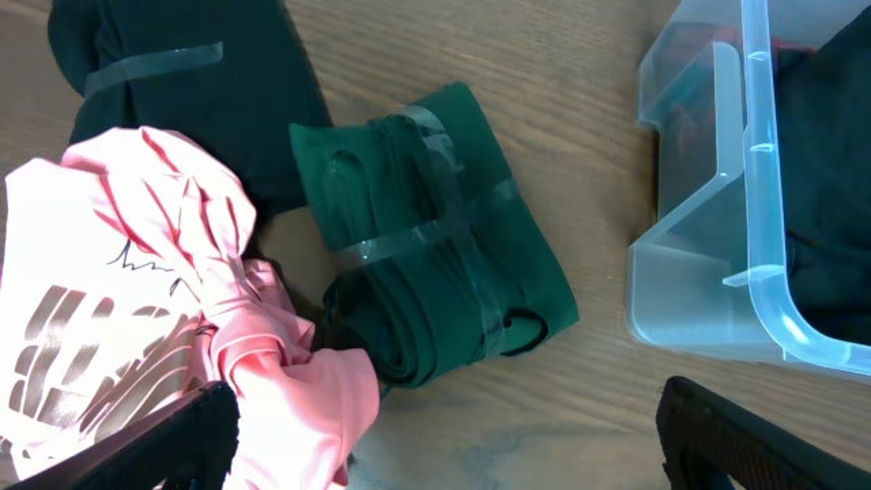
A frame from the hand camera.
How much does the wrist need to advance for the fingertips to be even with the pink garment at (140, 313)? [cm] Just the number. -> 11.2
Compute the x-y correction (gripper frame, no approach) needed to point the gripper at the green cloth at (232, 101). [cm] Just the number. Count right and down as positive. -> -12.4, -3.4
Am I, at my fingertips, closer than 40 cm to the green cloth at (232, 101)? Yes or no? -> yes
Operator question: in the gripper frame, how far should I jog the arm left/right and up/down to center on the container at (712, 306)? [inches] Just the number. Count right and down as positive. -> 5.5, 2.1
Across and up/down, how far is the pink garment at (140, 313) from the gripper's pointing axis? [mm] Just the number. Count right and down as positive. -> -150, 56
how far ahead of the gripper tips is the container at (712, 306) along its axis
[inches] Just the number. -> 4.5
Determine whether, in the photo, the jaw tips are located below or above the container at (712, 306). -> below
